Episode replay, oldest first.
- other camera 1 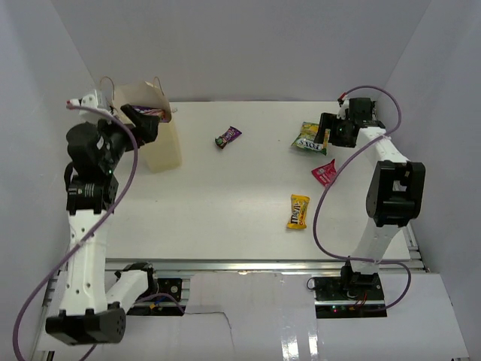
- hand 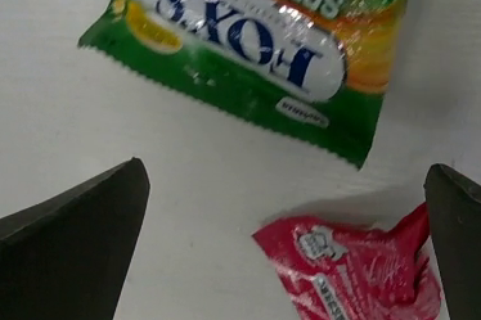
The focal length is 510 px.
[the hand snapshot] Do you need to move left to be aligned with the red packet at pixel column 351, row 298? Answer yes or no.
no
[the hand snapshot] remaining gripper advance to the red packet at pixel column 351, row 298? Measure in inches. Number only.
0.3
